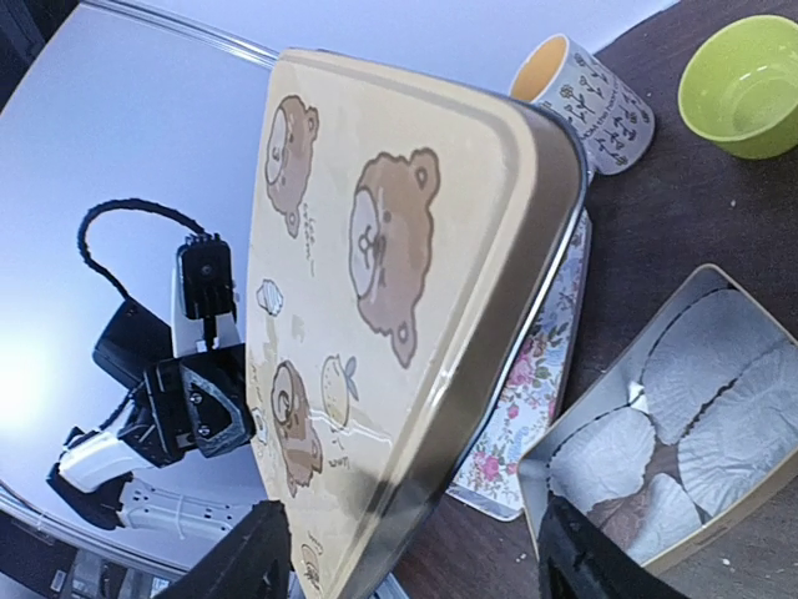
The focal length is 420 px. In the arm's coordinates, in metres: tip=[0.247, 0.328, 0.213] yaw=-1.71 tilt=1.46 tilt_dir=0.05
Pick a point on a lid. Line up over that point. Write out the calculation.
Lid: at (374, 275)
Spot straight below the gripper: (412, 523)
Offset right in the image ≈ 0.040 m, after correcting for the viewing angle (in raw pixels, the point is left of the landing spot)
Offset up in the image ≈ 0.031 m
Image right, in the arm's axes = (cos(yaw), sin(yaw)) = (cos(-1.71), sin(-1.71)) = (-0.139, -0.990)
Image up, in the arm's axes = (-sin(yaw), cos(yaw)) = (0.990, -0.139)
Move = offset right · image right + offset up · image up = 0.040 · (-0.139, -0.990) + 0.031 · (0.990, -0.139) = (0.025, -0.044) m
New position = tip + move = (0.247, 0.328) + (0.025, -0.044) = (0.272, 0.284) m
Length of the move = √(0.025² + (-0.044)²) = 0.051 m
Lined up already (within 0.02 m)? 0.051 ≥ 0.02, so no
